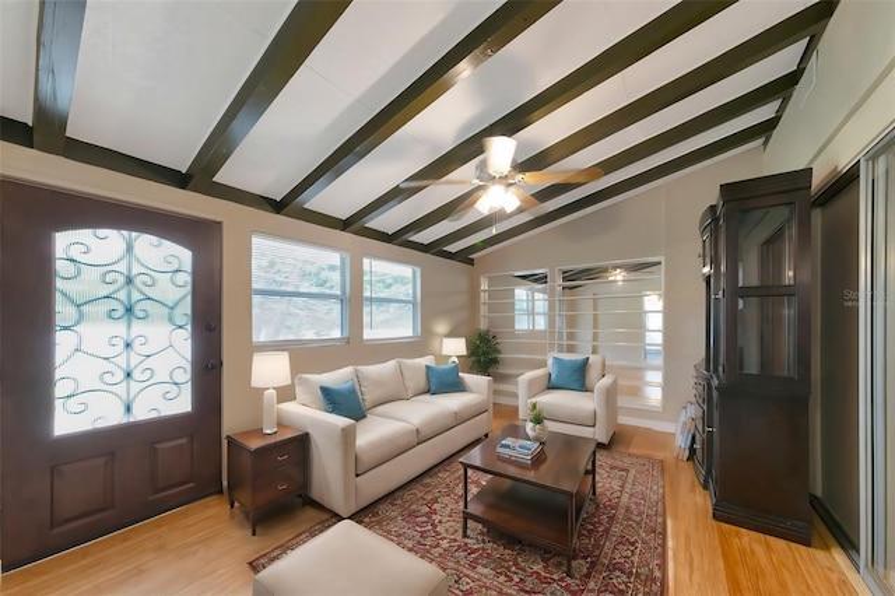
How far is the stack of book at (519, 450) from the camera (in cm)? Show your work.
Edge pixels: (497, 444), (539, 454)
Real span ≈ 29.0 cm
Apparent span = sqrt((539 - 497)^2 + (454 - 444)^2) = 43 px
Focal length ≈ 360 px
Distance from the camera = focal length * real span / apparent span = 360 * 29.0 / 43 = 242.8 cm
